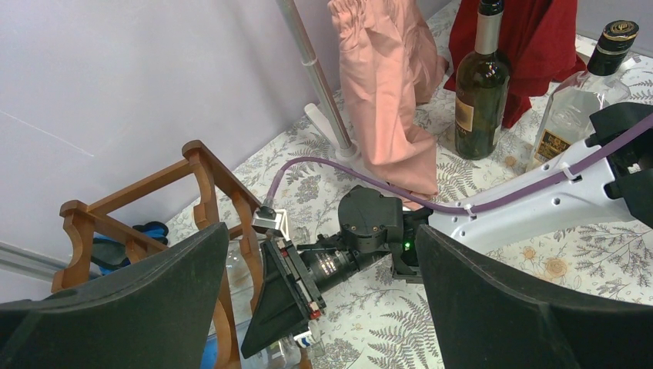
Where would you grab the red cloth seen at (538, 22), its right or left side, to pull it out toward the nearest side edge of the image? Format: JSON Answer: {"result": "right"}
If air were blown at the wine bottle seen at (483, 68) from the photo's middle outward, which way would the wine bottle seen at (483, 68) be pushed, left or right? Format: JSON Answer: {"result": "right"}
